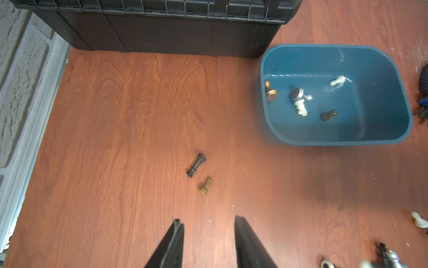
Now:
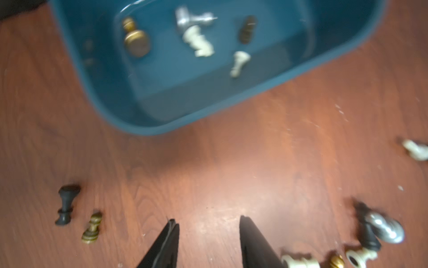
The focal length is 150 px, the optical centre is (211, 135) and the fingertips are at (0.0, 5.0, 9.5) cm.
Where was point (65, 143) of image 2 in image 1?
[205, 128]
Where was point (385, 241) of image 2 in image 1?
out of view
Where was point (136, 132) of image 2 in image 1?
[275, 134]
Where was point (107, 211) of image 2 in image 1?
[215, 180]
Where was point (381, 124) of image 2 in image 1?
[398, 196]
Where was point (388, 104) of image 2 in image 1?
[403, 186]
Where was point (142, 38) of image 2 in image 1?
[275, 94]
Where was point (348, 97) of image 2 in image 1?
[378, 171]
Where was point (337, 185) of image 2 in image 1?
[365, 225]
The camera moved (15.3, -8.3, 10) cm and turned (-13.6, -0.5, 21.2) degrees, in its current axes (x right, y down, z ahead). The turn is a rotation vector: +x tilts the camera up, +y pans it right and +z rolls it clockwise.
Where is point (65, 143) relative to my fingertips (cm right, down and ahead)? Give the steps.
Match in image 1: (205, 128)
Lens distortion: small
With the camera's turn undone = (205, 128) rotated by (13.6, 0.5, -21.2) degrees = (197, 95)
Disparity in x = 197 - 65 = 132 px
Pixels from centre = 197 - 211 = -14 px
Depth = (focal length * move right - pixels from centre * move ahead) / disparity = (150 * 15.3 - (-14) * 10) / 132 = (2295 - (-140)) / 132 = 2435 / 132 = 18.4 cm
Right of the camera = (x - centre x) * depth / focal length = (65 - 211) * 18.4 / 150 = -17.9 cm
Down from the camera = (y - centre y) * depth / focal length = (143 - 135) * 18.4 / 150 = 1.0 cm
Offset = (right, down, depth) - fingertips = (-17.9, 1.0, 18.4) - (0.0, 5.0, 9.5) = (-17.9, -4.0, 8.9) cm
Between the fingers? no
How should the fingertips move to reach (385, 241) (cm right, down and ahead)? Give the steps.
Match in image 1: out of view, so can't triangulate
Depth ≈ 17.2 cm
Right of the camera ≈ 20.1 cm
Down from the camera ≈ 11.4 cm
Offset = (right, down, depth) - fingertips = (20.1, 11.4, 17.2) - (0.0, 5.0, 9.5) = (20.1, 6.4, 7.7) cm
Between the fingers? no
